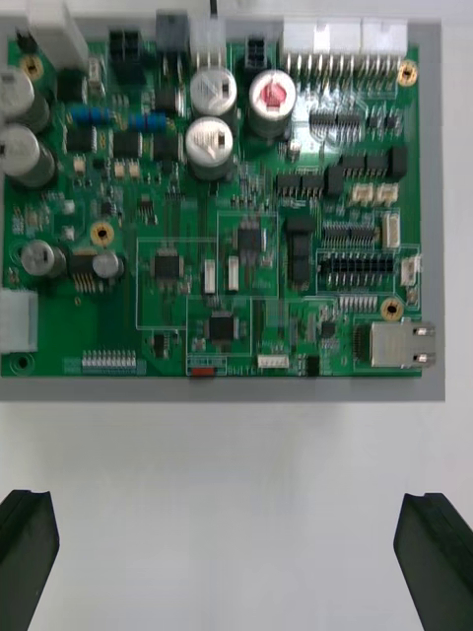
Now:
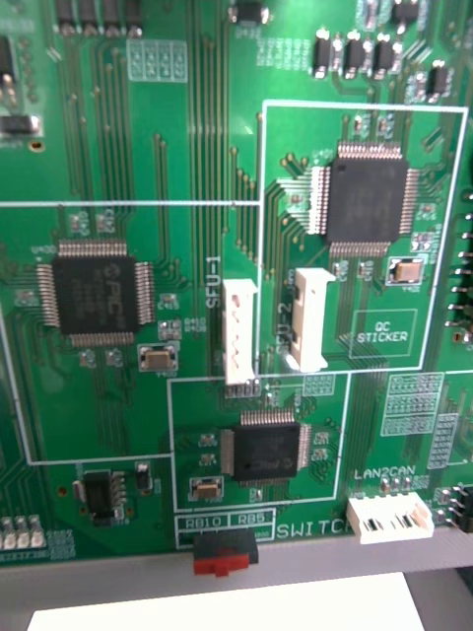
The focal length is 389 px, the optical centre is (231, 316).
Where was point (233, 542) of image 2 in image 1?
[208, 367]
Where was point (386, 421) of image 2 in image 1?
[268, 320]
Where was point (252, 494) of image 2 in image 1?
[217, 349]
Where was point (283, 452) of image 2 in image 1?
[227, 328]
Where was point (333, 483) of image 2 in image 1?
[249, 347]
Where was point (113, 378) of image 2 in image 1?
[169, 295]
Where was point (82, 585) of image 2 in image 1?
[146, 390]
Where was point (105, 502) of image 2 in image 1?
[161, 345]
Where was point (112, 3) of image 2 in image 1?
[179, 191]
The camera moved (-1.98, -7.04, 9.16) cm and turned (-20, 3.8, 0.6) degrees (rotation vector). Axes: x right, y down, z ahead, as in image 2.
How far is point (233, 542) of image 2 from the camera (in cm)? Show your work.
Same point in image 1: (208, 367)
Lens distortion: small
With the camera's turn undone = (208, 367) rotated by (20, -3.8, -0.6) degrees = (181, 230)
Shift in y = 230 - 542 = -312 px
Pixels from centre = 230 - 316 = -86 px
Depth = (focal length · move down - pixels from centre · move ahead) / shift = (389 · (-7.04) - (-86) · 9.16) / (-312) = (-2738.56 - (-787.76)) / (-312) = -1950.8 / (-312) = 6.3 cm
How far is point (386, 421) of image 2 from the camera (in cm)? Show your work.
Same point in image 1: (268, 320)
Lens distortion: small
With the camera's turn undone = (268, 320) rotated by (20, -3.8, -0.6) degrees = (243, 179)
Shift in y = 179 - 421 = -242 px
Pixels from centre = 179 - 316 = -137 px
Depth = (focal length · move down - pixels from centre · move ahead) / shift = (389 · (-7.04) - (-137) · 9.16) / (-242) = (-2738.56 - (-1254.92)) / (-242) = -1483.64 / (-242) = 6.1 cm
